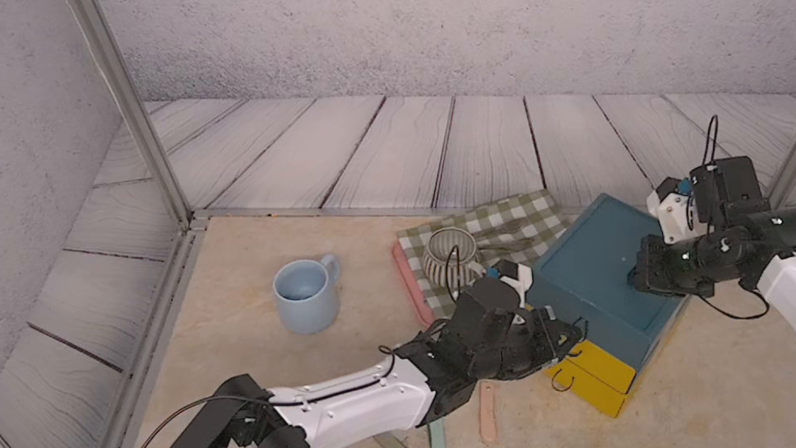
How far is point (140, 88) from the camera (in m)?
1.058
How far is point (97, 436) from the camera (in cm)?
97.6
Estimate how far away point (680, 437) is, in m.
0.932
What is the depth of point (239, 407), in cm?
49.1
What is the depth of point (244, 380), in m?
0.512
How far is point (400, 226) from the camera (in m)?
1.217
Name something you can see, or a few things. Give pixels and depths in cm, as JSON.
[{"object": "teal drawer cabinet box", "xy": [594, 260], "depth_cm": 86.8}]
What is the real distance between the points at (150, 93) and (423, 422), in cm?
78.6
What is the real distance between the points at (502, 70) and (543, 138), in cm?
16.7
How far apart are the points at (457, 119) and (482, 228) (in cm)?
21.6
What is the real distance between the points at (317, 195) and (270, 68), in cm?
28.4
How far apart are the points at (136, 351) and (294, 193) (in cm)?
40.8
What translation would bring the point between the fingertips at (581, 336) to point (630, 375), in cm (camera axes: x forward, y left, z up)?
1.8, -7.0, -5.5
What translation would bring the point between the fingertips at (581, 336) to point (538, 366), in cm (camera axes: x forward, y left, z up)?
-7.2, 6.9, -2.7
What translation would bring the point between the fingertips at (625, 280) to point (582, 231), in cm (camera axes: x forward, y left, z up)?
6.6, 4.3, 6.8
